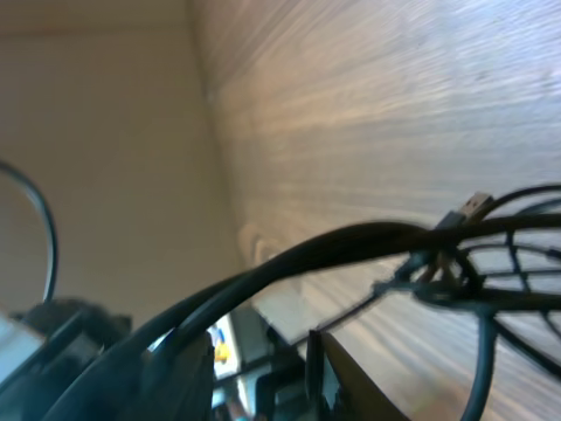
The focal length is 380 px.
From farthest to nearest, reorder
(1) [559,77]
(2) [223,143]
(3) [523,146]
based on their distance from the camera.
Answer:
(2) [223,143] → (3) [523,146] → (1) [559,77]

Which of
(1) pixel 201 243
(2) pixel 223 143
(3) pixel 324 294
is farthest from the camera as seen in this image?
(1) pixel 201 243

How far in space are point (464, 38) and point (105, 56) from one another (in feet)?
2.41

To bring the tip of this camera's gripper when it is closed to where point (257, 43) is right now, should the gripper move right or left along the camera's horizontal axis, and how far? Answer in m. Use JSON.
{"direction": "left", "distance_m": 0.028}

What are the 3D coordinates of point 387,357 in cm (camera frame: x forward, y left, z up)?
(43.6, -12.2, -16.7)

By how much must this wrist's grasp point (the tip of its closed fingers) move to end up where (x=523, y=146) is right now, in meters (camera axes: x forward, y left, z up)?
(0.136, -0.149, 0.073)

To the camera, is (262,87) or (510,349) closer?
(510,349)

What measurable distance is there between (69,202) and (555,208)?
82.1cm

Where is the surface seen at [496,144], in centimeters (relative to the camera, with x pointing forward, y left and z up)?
(24.6, -13.7, 4.2)

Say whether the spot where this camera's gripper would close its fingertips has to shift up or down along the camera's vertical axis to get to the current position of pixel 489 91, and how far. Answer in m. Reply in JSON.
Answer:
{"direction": "up", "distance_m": 0.109}

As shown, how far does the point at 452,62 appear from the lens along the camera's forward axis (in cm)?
25.8

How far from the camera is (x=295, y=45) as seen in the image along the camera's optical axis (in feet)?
1.44

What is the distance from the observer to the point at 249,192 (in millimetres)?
742

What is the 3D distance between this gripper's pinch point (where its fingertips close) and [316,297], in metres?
0.50

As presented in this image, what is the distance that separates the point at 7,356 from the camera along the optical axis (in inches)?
5.19

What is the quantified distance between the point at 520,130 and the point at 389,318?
0.803 feet

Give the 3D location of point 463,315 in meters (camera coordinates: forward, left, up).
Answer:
(0.310, -0.147, -0.084)

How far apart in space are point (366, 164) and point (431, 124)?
94mm

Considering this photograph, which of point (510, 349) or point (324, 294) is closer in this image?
point (510, 349)

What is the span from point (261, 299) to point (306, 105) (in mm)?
543

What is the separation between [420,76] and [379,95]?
50mm

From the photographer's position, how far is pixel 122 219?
0.82 m

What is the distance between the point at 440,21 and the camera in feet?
0.85

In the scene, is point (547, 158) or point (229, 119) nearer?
point (547, 158)

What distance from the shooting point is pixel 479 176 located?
26.2 cm

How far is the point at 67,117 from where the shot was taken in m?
0.75

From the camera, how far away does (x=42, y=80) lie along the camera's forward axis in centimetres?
72.9
